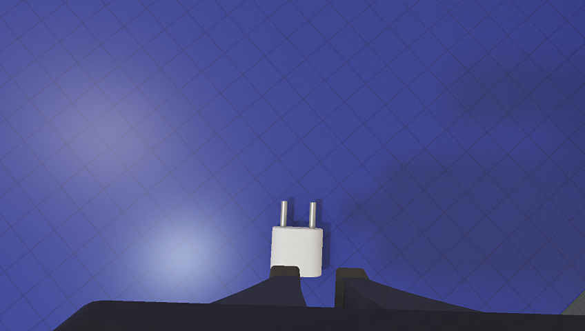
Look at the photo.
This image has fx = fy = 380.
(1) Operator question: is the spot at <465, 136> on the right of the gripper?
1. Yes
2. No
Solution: 1.
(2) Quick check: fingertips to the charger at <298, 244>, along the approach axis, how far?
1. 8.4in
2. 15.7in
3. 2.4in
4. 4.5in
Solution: 4.
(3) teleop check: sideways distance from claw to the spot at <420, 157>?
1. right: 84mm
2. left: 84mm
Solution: 1.
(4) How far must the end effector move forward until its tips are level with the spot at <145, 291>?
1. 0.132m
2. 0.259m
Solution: 1.
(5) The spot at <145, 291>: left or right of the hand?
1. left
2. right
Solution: 1.
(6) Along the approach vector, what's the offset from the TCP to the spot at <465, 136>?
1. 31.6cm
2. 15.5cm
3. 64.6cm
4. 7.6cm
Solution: 2.
